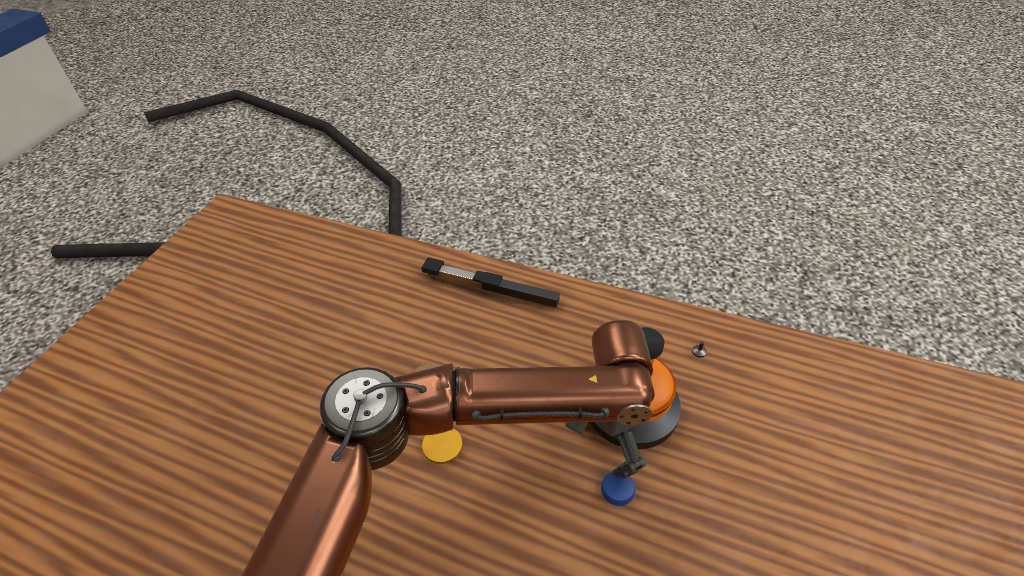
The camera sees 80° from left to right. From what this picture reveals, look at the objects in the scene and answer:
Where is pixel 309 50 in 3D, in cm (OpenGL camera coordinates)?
(-134.6, 157.9, -404.9)

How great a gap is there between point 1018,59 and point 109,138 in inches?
213.76

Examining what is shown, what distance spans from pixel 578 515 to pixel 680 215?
2.073m

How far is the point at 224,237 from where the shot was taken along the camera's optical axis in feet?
4.819

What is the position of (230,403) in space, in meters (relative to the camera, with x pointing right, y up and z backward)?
(-0.528, -0.217, -1.142)

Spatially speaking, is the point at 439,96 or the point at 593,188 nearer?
the point at 593,188

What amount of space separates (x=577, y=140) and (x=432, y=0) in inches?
84.43

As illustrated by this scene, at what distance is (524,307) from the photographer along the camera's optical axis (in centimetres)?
129.7

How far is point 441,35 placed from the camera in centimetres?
417.5

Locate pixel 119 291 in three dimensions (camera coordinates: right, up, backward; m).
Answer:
(-0.869, -0.008, -1.349)

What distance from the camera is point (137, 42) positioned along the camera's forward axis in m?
4.174

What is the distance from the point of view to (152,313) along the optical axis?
1.302 metres

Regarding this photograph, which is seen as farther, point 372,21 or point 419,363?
point 372,21

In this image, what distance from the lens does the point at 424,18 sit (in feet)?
14.347

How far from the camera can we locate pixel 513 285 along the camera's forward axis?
130.4 cm

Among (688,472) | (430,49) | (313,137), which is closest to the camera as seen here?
(688,472)

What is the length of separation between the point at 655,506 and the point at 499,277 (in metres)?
0.560

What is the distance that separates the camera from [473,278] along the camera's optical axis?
131.2cm

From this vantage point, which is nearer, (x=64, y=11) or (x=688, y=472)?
(x=688, y=472)

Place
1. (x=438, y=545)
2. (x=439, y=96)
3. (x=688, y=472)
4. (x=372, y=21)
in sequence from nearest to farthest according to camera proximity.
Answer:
(x=438, y=545) → (x=688, y=472) → (x=439, y=96) → (x=372, y=21)

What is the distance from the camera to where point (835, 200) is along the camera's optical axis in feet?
9.428

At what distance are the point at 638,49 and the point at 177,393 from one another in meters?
3.636

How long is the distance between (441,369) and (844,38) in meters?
4.359
